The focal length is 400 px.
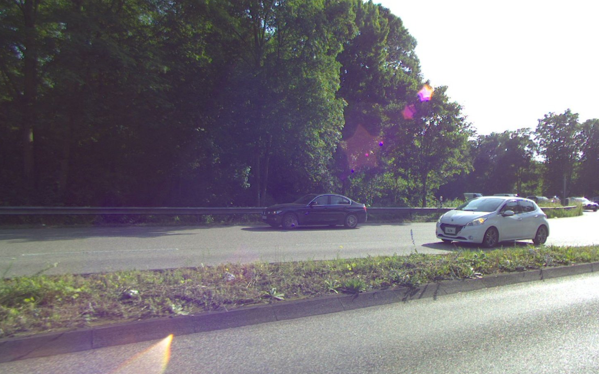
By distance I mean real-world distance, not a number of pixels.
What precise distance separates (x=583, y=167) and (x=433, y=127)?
190 ft

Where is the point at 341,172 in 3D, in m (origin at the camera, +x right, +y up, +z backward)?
(3.60, 1.16, -34.16)

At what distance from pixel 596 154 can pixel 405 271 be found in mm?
75284

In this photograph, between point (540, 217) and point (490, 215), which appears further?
point (540, 217)

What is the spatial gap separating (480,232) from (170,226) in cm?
1041

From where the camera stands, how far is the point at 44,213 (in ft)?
51.7

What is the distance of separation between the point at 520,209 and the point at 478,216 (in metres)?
1.35

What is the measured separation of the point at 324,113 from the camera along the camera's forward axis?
61.8 feet

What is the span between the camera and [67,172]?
20.4 m

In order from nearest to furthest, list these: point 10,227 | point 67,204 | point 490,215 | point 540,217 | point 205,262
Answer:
point 205,262
point 490,215
point 540,217
point 10,227
point 67,204

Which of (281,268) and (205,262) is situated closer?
(281,268)

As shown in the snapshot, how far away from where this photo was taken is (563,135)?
64814 mm

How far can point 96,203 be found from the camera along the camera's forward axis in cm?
2022

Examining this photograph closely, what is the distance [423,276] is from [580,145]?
247 ft

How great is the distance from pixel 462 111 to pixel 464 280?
77.1 ft

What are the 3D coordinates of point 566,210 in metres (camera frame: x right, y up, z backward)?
(22.11, -1.88, -32.27)

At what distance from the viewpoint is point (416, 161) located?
1075 inches

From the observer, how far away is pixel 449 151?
2623cm

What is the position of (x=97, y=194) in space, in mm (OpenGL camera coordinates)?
(-9870, -376, -20383)

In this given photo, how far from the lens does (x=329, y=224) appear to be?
17053mm

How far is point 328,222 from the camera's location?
60.3 ft

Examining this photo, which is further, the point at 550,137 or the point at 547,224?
the point at 550,137

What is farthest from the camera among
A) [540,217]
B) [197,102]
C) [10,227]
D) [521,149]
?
[521,149]
